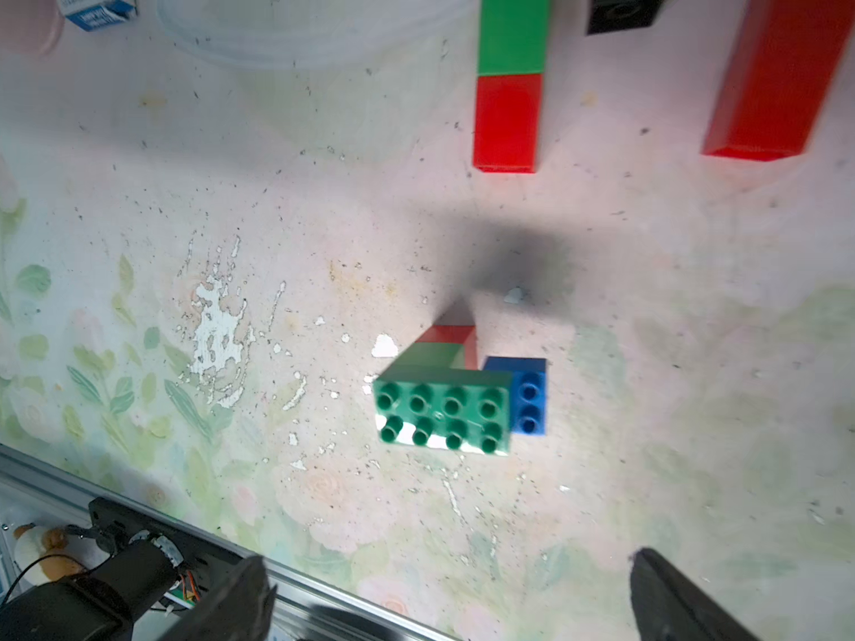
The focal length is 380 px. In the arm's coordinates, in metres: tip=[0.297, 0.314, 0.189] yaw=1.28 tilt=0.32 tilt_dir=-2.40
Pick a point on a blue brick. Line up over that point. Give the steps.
Blue brick: pixel (527, 384)
Spot straight below the gripper: (491, 421)
Gap right in the picture ≈ 0.014 m
Gap up in the picture ≈ 0.009 m
Picture right, in the arm's axes = (cos(yaw), sin(yaw)) = (cos(1.28), sin(1.28)) = (0.287, 0.958)
Picture up, in the arm's axes = (-sin(yaw), cos(yaw)) = (-0.958, 0.287)
Move = gap right × picture right + gap up × picture up = 0.014 × (0.287, 0.958) + 0.009 × (-0.958, 0.287) = (-0.005, 0.016) m
New position = tip + move = (0.297, 0.314) + (-0.005, 0.016) = (0.292, 0.330) m
Length of the move = √((-0.005)² + 0.016²) = 0.017 m
Lined up before the move (within 0.02 m)? 0.017 < 0.02, so yes
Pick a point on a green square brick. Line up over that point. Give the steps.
Green square brick: pixel (509, 29)
Spot straight below the gripper: (491, 421)
Gap right in the picture ≈ -0.008 m, ignoring height (the point only appears right of the landing spot because of the viewpoint)
Gap up in the picture ≈ 0.157 m
Picture right, in the arm's axes = (cos(yaw), sin(yaw)) = (cos(1.28), sin(1.28)) = (0.287, 0.958)
Picture up, in the arm's axes = (-sin(yaw), cos(yaw)) = (-0.958, 0.287)
Move = gap right × picture right + gap up × picture up = -0.008 × (0.287, 0.958) + 0.157 × (-0.958, 0.287) = (-0.153, 0.037) m
New position = tip + move = (0.297, 0.314) + (-0.153, 0.037) = (0.144, 0.351) m
Length of the move = √((-0.153)² + 0.037²) = 0.157 m
Lined up before the move (within 0.02 m)? 0.157 ≥ 0.02, so no
